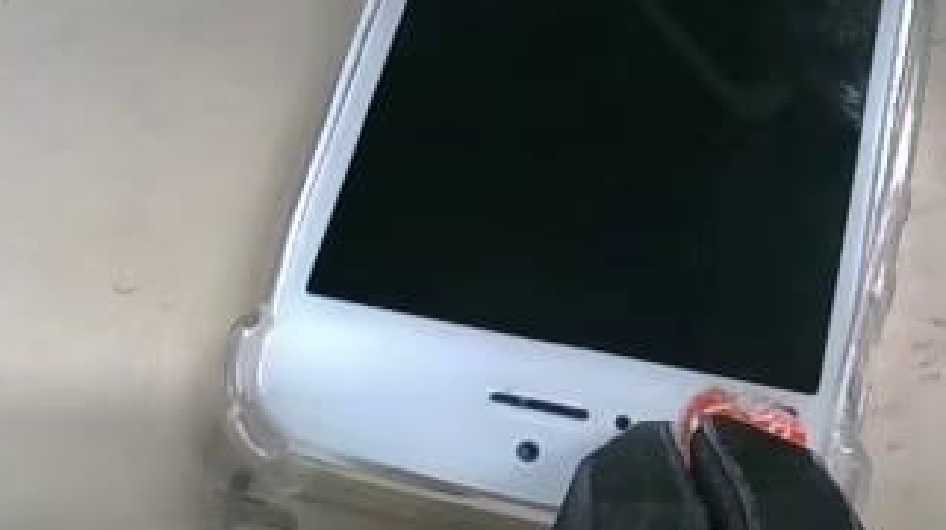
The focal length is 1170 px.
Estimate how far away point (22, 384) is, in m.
0.115
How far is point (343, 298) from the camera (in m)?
0.115
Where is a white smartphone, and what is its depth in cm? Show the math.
Position in the image: (611, 160)
Edge pixels: (367, 15), (907, 151)
Size in the image = √((907 − 367)² + (151 − 15)²) = 557 px
Real size ≈ 6.0 cm
Distance = focal length × real size ÷ size in the image = 1170 × 6.0 ÷ 557 = 12.6 cm
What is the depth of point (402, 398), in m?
0.111
